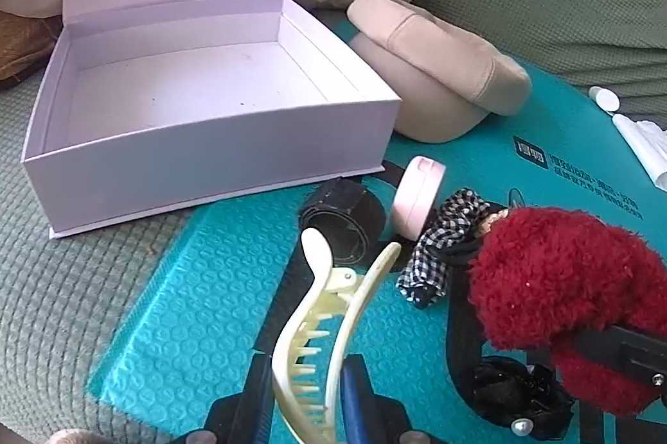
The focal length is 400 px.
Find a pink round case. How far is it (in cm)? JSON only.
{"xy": [419, 188], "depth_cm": 23.7}
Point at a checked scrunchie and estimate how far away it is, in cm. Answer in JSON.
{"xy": [435, 240], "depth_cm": 24.0}
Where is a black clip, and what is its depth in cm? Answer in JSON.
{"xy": [519, 390], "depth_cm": 19.3}
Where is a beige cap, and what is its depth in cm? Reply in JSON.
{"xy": [435, 69], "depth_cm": 31.8}
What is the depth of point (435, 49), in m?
0.311
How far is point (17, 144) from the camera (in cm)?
27.9
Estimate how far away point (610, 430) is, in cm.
20.4
